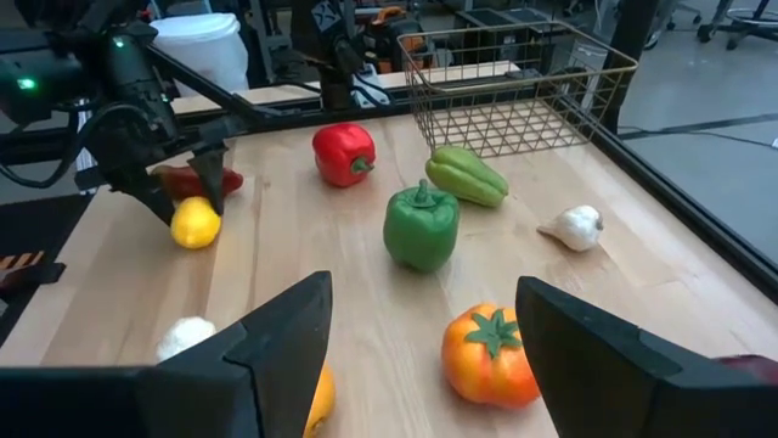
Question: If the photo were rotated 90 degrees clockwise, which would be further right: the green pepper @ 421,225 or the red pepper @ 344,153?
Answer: The red pepper

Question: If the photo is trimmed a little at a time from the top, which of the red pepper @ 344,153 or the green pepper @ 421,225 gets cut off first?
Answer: The red pepper

